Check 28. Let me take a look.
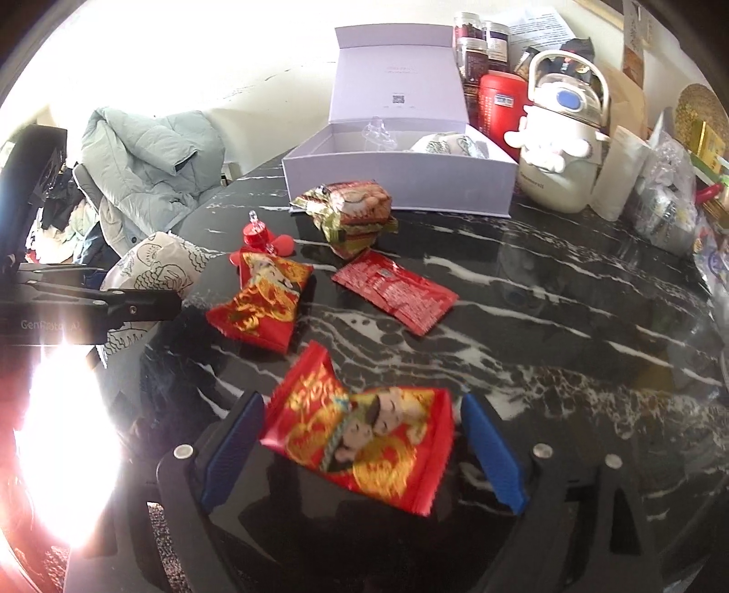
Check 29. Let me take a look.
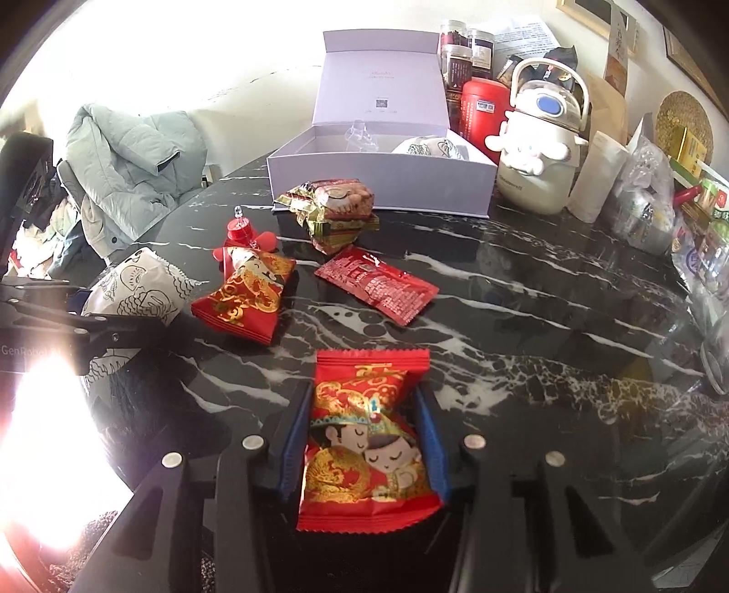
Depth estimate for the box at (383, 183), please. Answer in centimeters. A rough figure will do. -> around 24 centimeters
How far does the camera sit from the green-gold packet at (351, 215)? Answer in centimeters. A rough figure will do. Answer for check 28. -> around 17 centimeters
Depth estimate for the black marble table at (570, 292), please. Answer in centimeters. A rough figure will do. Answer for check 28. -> around 17 centimeters
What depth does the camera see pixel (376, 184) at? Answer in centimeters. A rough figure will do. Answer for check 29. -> around 24 centimeters
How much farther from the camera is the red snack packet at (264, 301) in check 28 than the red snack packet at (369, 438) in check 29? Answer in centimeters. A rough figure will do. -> 6 centimeters
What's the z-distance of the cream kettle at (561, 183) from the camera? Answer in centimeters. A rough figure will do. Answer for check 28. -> around 22 centimeters
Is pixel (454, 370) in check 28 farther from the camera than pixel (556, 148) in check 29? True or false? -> false
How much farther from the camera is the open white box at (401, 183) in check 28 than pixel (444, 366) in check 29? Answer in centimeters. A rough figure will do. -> 9 centimeters
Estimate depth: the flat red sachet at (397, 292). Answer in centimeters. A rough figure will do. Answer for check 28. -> around 17 centimeters
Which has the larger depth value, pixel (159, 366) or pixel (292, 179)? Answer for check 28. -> pixel (292, 179)
